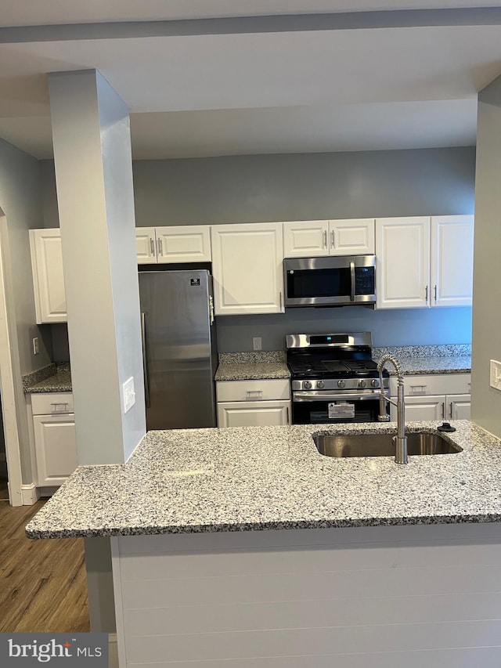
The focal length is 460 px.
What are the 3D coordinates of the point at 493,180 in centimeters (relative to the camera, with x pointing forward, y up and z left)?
(194, 64, -102)

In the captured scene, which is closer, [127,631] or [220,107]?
[127,631]

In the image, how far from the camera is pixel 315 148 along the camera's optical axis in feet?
12.5

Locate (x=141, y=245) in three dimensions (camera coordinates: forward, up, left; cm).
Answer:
(367, 70, 87)

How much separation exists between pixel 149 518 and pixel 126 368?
711 millimetres

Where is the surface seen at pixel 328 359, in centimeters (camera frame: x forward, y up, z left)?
(390, -22, -66)

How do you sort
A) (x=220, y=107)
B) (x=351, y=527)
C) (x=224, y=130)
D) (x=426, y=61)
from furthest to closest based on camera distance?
(x=224, y=130), (x=220, y=107), (x=426, y=61), (x=351, y=527)

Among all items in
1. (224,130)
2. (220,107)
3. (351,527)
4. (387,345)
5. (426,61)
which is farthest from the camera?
(387,345)

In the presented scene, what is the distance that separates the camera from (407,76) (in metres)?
1.84

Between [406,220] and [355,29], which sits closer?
[355,29]

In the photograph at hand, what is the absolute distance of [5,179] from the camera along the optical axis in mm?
3369

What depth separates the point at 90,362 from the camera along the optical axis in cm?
181

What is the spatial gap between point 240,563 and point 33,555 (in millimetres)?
2027

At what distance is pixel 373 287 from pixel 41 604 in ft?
9.80

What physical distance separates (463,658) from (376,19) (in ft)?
6.86

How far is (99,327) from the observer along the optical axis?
1.79m

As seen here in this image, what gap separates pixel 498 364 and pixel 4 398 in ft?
10.5

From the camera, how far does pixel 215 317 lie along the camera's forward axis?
13.2 ft

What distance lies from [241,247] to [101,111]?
2.01 metres

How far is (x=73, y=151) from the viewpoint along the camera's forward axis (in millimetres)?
1730

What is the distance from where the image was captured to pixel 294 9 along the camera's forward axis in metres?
1.46

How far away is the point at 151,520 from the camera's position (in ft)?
4.56

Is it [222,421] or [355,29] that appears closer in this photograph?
[355,29]
